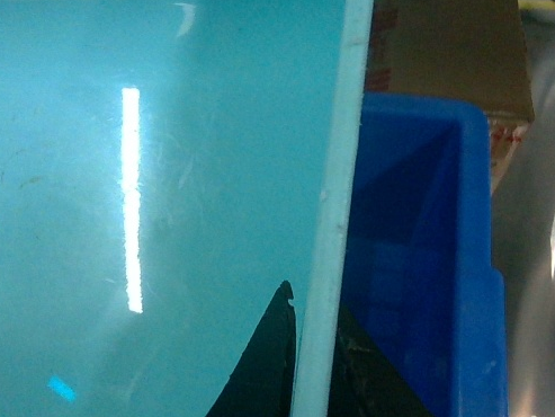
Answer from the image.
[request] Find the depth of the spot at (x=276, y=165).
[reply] It's 0.160m away.
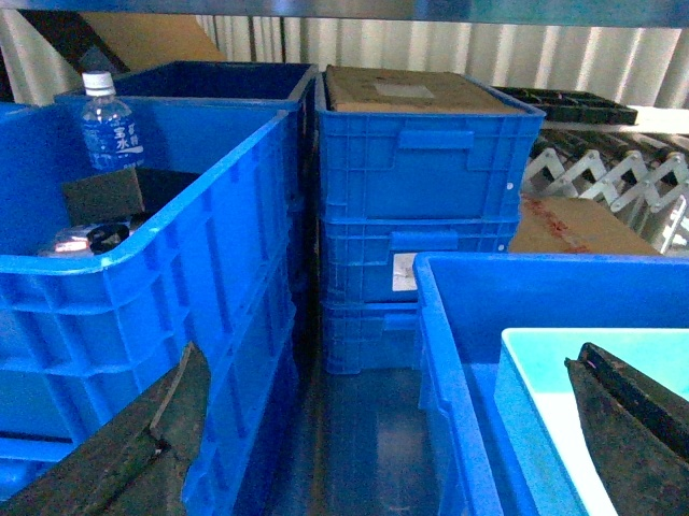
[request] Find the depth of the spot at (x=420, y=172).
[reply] It's 0.626m away.
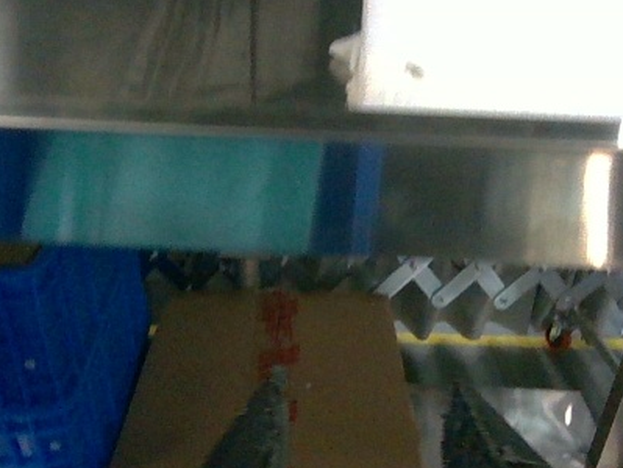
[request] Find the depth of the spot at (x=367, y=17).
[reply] It's 0.340m away.
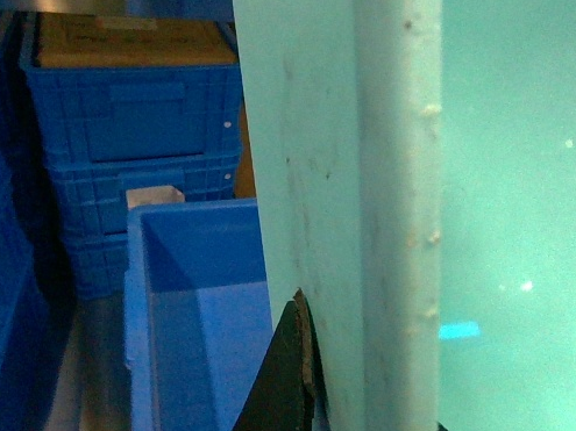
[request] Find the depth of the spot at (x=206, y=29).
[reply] It's 0.797m away.
